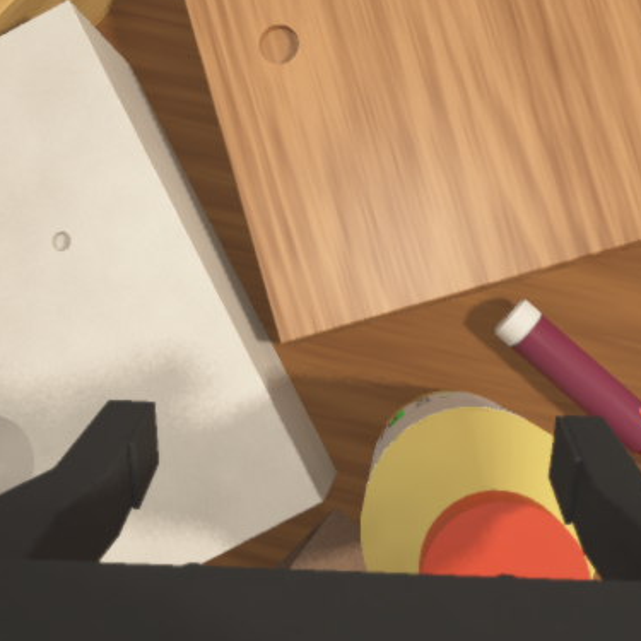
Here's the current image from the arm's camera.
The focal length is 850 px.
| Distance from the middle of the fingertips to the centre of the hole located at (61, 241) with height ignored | 10.4 centimetres |
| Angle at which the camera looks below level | 84° |
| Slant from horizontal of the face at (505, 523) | 0° |
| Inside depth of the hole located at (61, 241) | 0.4 centimetres |
